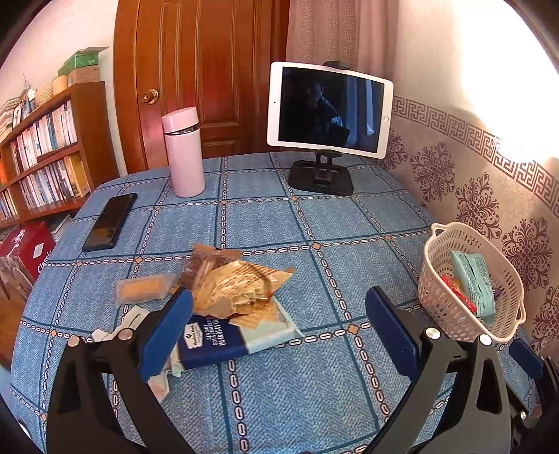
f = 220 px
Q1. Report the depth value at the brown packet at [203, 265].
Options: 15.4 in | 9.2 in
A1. 9.2 in

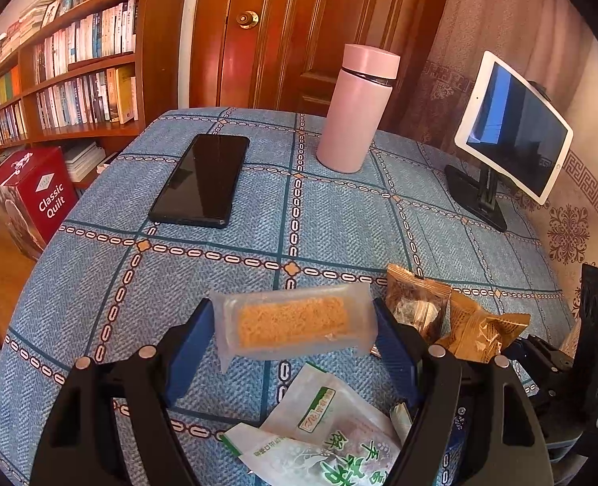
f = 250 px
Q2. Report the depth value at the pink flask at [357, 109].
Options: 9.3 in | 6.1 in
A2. 9.3 in

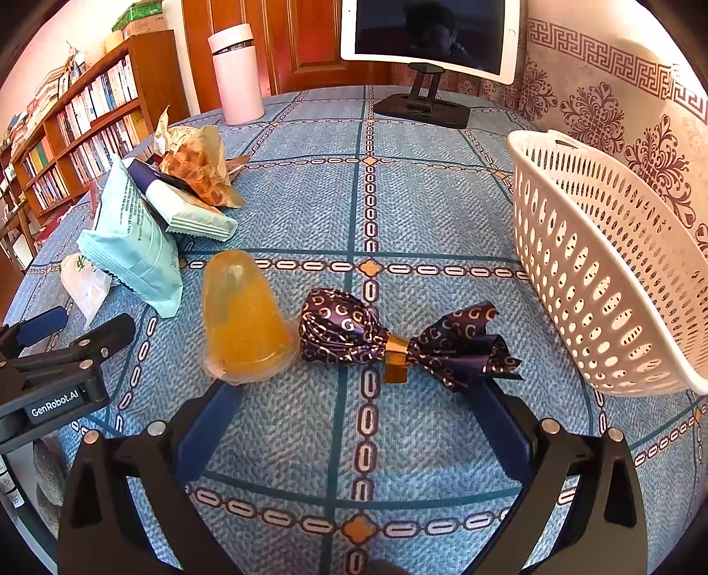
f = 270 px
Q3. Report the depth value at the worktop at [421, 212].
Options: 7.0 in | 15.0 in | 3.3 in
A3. 7.0 in

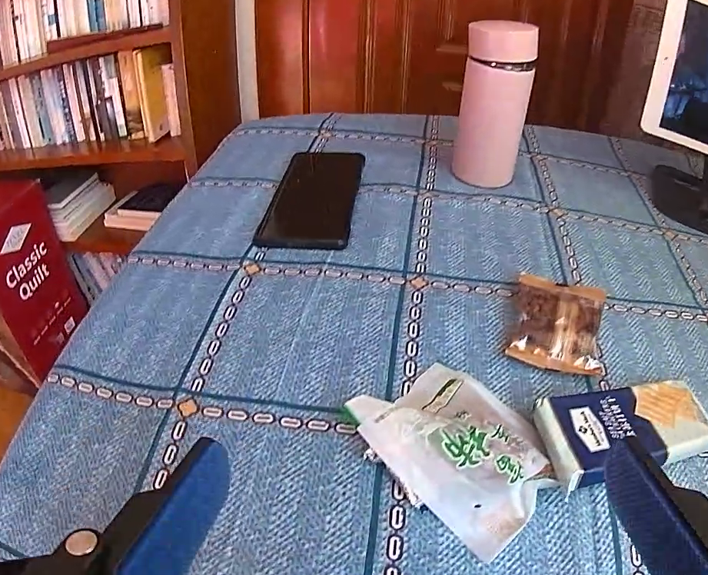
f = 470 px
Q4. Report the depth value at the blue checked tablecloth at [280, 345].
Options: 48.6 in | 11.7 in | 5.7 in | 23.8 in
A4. 11.7 in

